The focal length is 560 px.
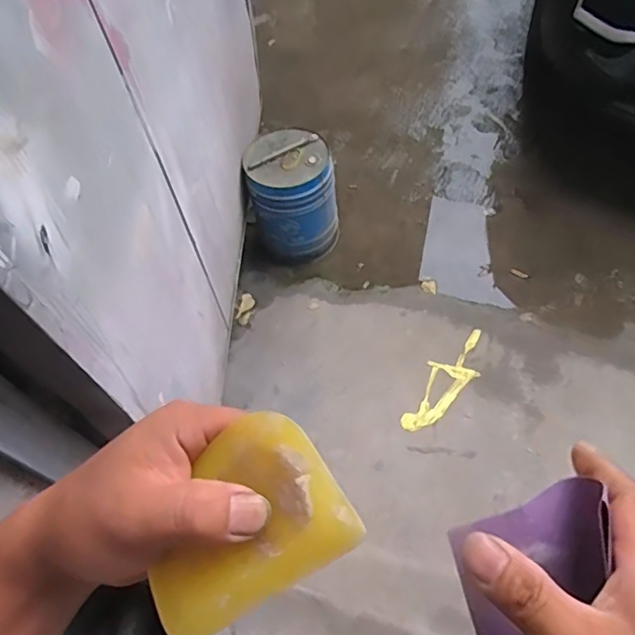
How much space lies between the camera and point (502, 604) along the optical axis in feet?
0.747

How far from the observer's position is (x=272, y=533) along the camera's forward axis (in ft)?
0.743

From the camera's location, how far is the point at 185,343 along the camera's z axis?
111.6 cm

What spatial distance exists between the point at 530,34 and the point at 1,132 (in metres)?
2.356

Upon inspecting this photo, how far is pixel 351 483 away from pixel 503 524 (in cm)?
109.4

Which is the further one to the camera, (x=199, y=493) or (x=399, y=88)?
(x=399, y=88)

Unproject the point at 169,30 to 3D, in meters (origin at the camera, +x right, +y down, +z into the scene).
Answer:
(-0.290, -0.561, 1.099)

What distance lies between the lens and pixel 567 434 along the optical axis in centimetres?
137.6

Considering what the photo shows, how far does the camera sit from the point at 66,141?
696mm

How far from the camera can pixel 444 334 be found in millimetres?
1649

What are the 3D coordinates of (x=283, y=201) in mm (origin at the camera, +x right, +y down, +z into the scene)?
(-102, -343, 1660)

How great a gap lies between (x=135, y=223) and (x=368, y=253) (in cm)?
111.7

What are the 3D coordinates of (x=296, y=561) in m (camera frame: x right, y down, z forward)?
(-0.008, 0.096, 0.222)

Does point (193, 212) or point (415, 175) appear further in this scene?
point (415, 175)

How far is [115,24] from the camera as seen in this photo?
857 mm

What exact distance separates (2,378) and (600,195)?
6.667 ft

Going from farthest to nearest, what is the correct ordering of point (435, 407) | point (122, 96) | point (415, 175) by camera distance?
point (415, 175)
point (435, 407)
point (122, 96)

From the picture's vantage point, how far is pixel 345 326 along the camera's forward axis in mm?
1702

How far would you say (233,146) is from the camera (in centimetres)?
158.9

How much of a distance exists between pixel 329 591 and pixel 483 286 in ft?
3.375

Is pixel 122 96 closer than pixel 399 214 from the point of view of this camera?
Yes

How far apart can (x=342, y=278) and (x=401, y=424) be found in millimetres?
592

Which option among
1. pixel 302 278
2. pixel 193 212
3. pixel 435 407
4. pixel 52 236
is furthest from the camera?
pixel 302 278
